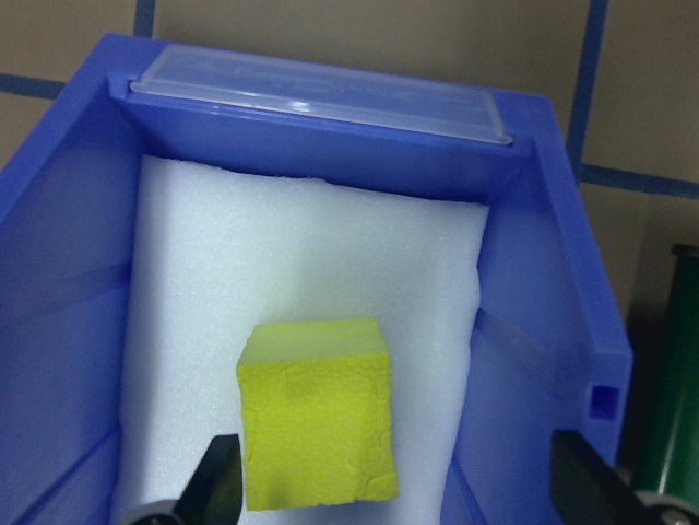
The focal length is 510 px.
1. If the robot was trying to centre the blue bin at x=549, y=347, did its aim overshoot to the right?
no
2. Suppose the blue bin at x=549, y=347 and a cup placed at the exact middle of the image trade positions. Which way does the blue bin at x=549, y=347 travel, left or right?
left
